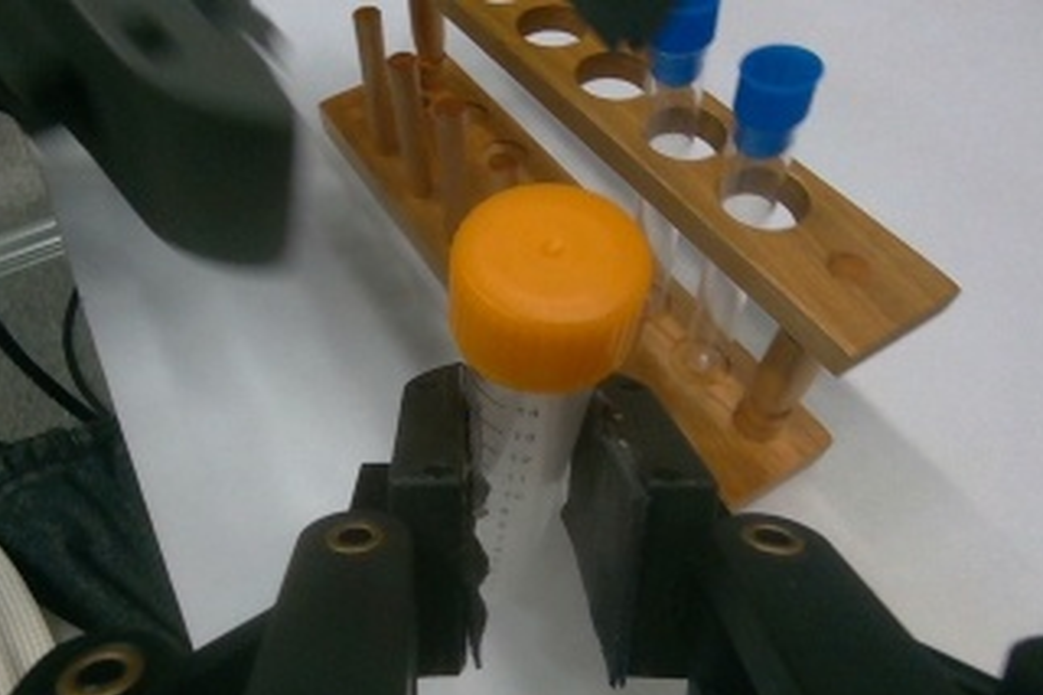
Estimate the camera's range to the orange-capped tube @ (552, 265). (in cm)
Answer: 6 centimeters.
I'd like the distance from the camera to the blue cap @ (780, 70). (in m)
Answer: 0.14 meters.
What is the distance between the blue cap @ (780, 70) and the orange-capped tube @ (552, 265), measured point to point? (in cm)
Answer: 12 centimeters.
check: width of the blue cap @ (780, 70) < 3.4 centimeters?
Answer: Yep.
